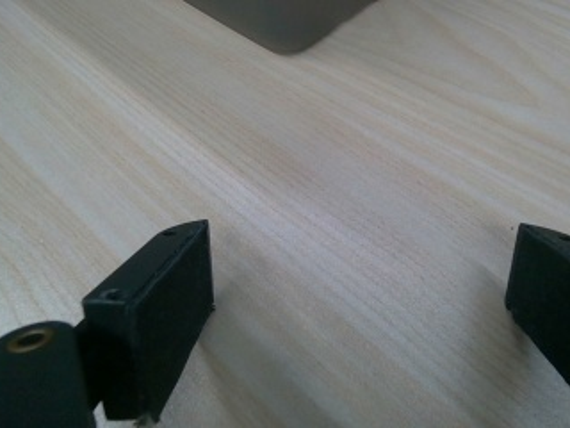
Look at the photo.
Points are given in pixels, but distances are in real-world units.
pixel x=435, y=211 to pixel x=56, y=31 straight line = 16.7 cm
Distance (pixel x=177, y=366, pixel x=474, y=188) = 9.5 cm
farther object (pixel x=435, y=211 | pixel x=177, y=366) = Pixel x=435, y=211
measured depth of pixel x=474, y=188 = 11.4 cm
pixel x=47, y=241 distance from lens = 11.8 cm
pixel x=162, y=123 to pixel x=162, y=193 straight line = 2.9 cm
